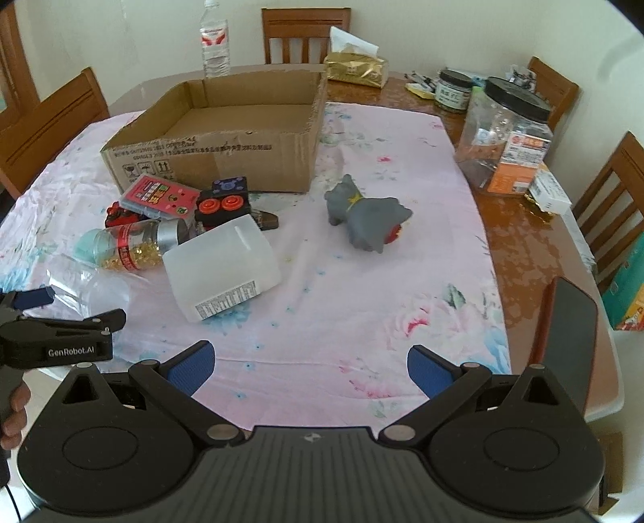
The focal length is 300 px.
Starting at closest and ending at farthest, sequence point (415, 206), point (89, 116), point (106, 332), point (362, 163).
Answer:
point (106, 332)
point (415, 206)
point (362, 163)
point (89, 116)

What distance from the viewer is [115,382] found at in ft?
0.24

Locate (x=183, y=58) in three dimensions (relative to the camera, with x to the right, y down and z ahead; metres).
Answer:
(-0.654, -1.108, 1.128)

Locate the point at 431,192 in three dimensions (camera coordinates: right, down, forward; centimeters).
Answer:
(14.5, -10.0, 33.2)

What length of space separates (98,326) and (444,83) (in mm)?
654

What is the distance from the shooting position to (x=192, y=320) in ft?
0.73

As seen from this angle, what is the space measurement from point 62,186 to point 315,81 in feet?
1.51

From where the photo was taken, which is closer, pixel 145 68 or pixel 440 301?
pixel 440 301

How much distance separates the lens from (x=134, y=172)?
0.30 m

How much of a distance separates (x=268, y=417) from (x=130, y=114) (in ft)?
2.13

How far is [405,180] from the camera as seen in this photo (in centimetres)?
34.4

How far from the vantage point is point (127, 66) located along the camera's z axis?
1.11 metres

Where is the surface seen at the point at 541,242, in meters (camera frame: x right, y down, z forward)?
(0.287, -0.041, 0.293)

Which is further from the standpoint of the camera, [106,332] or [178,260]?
[178,260]

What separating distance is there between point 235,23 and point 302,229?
1.37 m

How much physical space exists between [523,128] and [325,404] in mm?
353

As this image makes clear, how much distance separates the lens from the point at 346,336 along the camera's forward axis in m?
0.23

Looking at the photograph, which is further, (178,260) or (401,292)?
(401,292)

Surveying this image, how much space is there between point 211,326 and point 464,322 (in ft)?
0.70

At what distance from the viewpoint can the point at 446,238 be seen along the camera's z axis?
288 millimetres

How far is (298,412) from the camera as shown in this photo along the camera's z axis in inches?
7.63

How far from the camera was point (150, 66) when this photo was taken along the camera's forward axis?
3.732ft

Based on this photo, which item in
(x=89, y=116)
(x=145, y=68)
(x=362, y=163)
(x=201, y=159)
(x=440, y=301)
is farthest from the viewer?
(x=145, y=68)
